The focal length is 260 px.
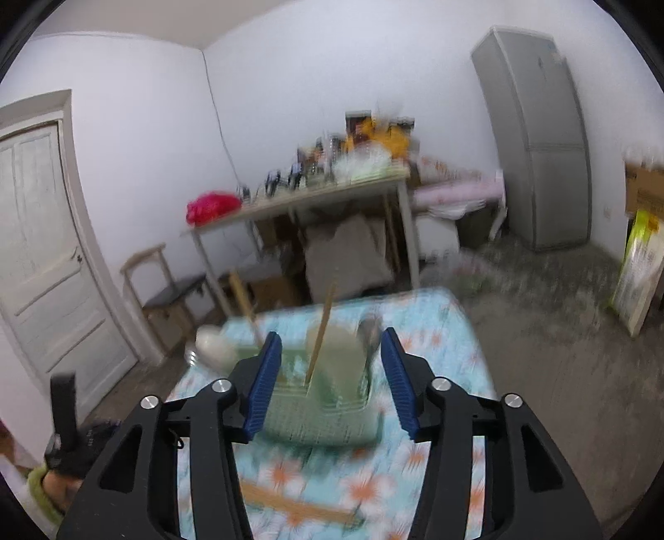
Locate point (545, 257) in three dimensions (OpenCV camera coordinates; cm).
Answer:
(151.5, -12.1, 131.0)

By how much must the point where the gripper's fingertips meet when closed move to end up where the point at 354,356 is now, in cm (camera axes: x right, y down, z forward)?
(2.5, 4.5, 11.5)

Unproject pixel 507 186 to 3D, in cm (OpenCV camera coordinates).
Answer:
(147.2, -72.3, 163.3)

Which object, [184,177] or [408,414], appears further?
[184,177]

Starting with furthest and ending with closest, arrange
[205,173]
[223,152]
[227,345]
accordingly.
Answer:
[223,152] → [205,173] → [227,345]

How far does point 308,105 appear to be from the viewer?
1.918m

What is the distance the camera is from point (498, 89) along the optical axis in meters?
1.171

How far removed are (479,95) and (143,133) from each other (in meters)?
2.753

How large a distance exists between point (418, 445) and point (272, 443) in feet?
0.627

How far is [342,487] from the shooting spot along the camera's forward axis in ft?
0.709

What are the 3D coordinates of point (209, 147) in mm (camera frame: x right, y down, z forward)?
(-1171, -1252, 2094)

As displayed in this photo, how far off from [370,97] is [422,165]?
0.750 m

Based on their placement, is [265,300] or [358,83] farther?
[358,83]

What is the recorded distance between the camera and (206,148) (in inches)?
80.84

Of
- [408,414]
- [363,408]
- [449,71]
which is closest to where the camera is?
[408,414]

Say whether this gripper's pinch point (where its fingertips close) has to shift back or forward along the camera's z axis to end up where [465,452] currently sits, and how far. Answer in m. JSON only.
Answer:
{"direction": "back", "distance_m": 0.083}

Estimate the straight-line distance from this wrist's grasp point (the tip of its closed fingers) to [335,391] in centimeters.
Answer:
15.6

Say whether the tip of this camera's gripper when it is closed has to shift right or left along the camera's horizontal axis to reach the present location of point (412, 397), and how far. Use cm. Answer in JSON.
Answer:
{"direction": "right", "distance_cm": 2.6}

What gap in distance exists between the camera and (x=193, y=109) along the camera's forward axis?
72.63 inches

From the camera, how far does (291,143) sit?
2.115m

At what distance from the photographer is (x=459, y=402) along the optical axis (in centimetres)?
6.3

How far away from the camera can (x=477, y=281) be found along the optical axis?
1248mm

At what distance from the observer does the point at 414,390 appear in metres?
0.076

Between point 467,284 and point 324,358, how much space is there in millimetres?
1274

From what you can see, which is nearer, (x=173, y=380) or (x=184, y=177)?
(x=173, y=380)

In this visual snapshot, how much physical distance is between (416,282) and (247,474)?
0.972 meters

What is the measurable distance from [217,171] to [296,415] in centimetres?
250.2
